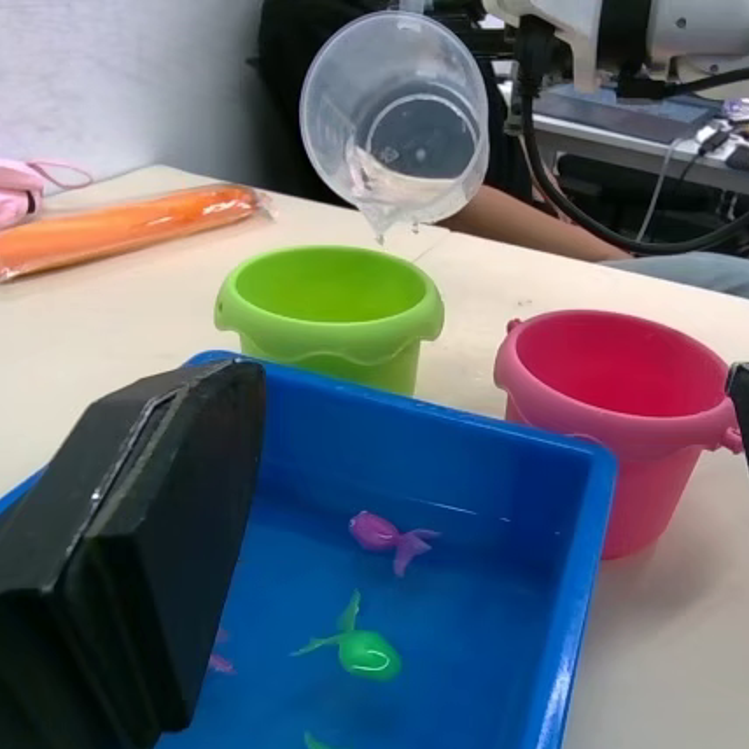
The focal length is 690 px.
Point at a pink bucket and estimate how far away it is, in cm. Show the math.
Position in the image: (623, 384)
Edges: (560, 312), (683, 487)
Size in the image = √((683 − 560)² + (487 − 312)²) = 214 px
True size ≈ 11.1 cm
Depth = focal length × true size ÷ size in the image = 690 × 11.1 ÷ 214 = 35.8 cm
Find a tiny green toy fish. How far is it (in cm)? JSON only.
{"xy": [366, 655], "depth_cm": 26.3}
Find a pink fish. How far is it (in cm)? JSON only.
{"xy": [375, 532], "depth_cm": 31.9}
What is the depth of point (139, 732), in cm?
6.7
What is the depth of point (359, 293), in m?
0.407
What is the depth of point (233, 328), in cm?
33.5
